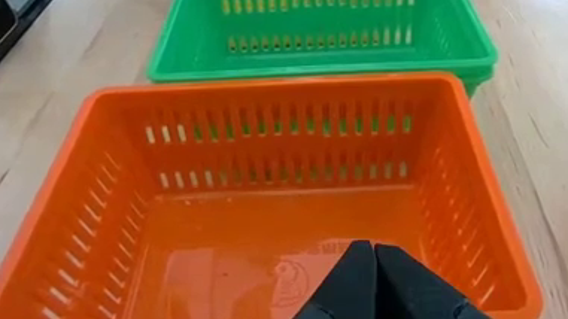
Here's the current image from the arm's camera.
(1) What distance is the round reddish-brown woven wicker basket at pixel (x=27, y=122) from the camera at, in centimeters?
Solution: No round reddish-brown woven wicker basket in view
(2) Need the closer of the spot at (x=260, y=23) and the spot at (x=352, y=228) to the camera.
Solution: spot at (x=352, y=228)
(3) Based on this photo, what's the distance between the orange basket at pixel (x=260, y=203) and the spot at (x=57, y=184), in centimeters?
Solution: 9.3
